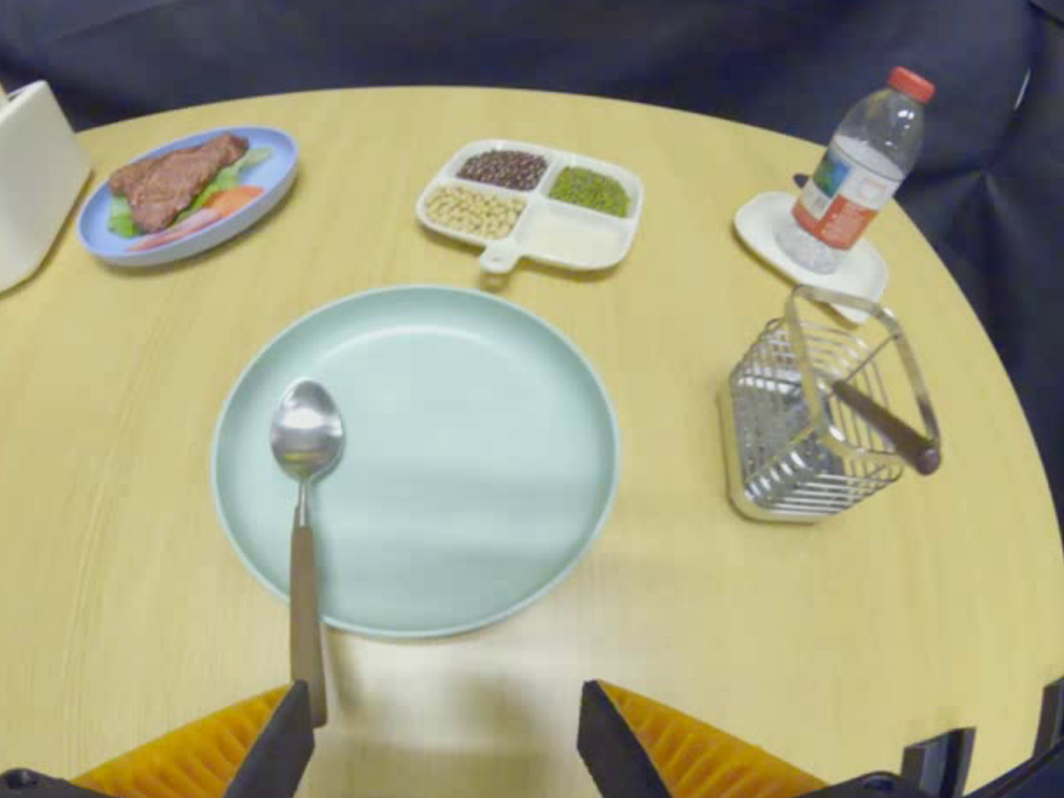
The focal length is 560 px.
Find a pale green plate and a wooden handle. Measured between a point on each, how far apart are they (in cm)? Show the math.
Pale green plate: pixel (487, 512), depth ~ 27.2 cm
Wooden handle: pixel (885, 426), depth ~ 19.4 cm
Gap in the image plane ~ 17.9 cm
Depth gap = 27.2 - 19.4 = 7.8 cm
Straight-line distance = sqrt(gap in the image plane**2 + depth gap**2) = sqrt(17.9**2 + 7.8**2) = 19.5 cm
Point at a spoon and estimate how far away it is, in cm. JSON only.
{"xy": [305, 512], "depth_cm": 24.8}
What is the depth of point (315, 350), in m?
0.309
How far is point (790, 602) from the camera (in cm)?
25.1
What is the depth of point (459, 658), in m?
0.241
